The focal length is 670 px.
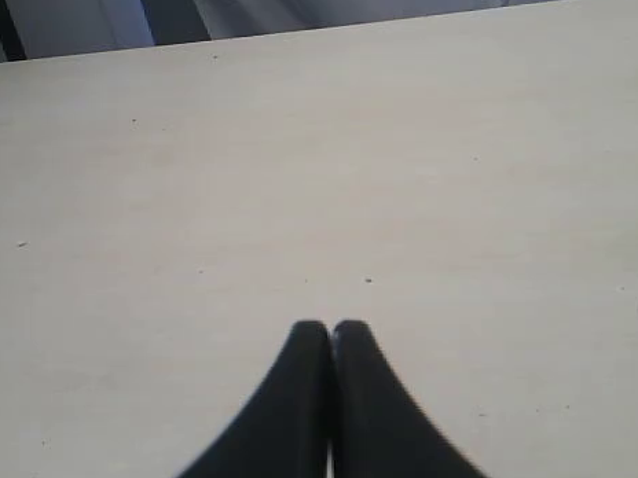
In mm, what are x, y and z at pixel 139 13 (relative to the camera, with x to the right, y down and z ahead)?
(-269, -338, 997)

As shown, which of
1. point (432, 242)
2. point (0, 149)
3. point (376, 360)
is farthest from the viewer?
point (0, 149)

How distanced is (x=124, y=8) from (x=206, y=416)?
32.89 inches

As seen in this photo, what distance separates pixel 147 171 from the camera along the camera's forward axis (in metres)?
0.501

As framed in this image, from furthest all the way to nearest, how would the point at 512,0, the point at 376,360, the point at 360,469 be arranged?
the point at 512,0 → the point at 376,360 → the point at 360,469

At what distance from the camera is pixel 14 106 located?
2.052 ft

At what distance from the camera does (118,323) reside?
38.0 centimetres

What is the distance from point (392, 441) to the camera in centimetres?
8.0

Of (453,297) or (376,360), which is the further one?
(453,297)

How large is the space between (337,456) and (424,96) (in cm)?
45.8

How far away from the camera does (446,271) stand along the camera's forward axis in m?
0.371

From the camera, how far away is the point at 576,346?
32.0 centimetres

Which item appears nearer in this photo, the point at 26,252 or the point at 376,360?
the point at 376,360

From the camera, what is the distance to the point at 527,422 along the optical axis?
29.4cm

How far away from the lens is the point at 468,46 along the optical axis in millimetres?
586

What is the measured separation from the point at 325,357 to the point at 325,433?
10mm

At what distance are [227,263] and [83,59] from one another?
1.307 feet

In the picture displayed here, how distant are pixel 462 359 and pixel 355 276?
80 mm

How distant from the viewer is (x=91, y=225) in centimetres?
45.7

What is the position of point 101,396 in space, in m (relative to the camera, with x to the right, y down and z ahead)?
(-0.107, 0.077, 0.342)

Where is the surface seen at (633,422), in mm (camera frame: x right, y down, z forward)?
(129, 75, 286)

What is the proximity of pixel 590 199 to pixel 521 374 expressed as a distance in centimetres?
13.9

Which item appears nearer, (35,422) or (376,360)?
(376,360)
